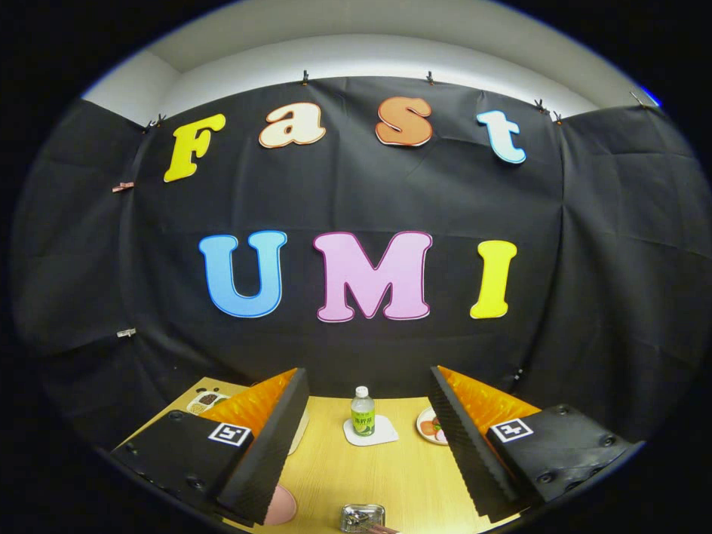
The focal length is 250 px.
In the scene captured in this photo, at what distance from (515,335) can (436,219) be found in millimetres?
540

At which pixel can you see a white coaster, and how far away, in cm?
(381,433), 52.5 cm

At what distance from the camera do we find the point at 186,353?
812 millimetres

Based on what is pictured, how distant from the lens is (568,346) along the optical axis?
582 mm

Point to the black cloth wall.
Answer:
[596,260]

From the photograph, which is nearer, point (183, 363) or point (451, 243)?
point (451, 243)

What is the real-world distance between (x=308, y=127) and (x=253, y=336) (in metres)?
0.820

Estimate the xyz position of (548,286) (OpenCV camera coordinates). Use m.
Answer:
(0.676, 0.070, 0.676)

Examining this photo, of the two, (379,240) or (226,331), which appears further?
(226,331)

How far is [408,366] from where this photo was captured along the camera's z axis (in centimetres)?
72.6

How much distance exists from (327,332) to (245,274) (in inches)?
13.12

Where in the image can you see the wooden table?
(348, 479)

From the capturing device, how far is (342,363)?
0.742 m

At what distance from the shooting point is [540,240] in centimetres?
65.7

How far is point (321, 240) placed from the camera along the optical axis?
0.695m

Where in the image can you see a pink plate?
(280, 506)

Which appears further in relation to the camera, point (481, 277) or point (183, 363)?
point (183, 363)

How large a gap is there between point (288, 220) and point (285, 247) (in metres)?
0.090

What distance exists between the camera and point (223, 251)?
73.1 cm

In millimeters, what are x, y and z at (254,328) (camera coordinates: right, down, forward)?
(-342, 231, 757)

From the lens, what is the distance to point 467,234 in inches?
26.39

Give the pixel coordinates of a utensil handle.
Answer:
(385, 529)
